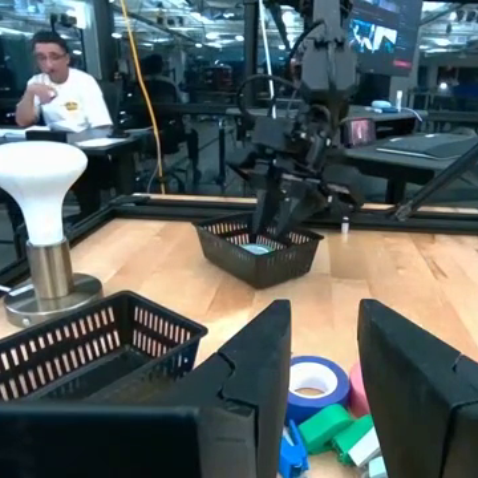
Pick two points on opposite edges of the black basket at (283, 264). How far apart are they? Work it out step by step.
True size ~ 16.2 cm
Edges: (199, 235), (309, 267)
Size in the image = sqrt((309 - 199)**2 + (267 - 235)**2) = 115 px
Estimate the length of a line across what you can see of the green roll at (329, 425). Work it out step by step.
True size ~ 3.8 cm
Edges: (304, 444), (347, 413)
Size in the image = sqrt((347 - 304)**2 + (444 - 413)**2) = 53 px
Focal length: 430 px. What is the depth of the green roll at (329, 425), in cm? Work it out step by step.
Distance from the camera = focal length * true size / size in the image = 430 * 3.8 / 53 = 30.8 cm
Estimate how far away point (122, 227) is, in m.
0.745
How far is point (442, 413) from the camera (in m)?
0.060
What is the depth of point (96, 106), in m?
2.228
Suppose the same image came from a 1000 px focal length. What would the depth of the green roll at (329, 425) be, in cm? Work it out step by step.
Distance from the camera = focal length * true size / size in the image = 1000 * 3.8 / 53 = 71.7 cm
